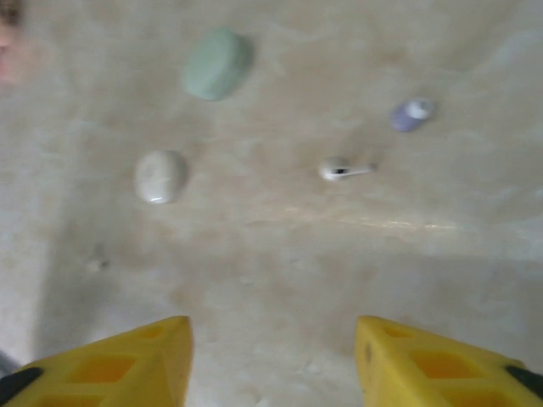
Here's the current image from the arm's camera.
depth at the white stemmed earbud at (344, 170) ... 21.6 centimetres
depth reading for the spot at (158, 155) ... 29.7 centimetres
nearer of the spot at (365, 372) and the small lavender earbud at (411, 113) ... The spot at (365, 372)
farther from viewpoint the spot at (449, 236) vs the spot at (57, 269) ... The spot at (57, 269)
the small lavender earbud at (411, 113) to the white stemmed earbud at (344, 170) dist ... 5.2 centimetres
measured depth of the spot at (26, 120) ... 47.4 centimetres
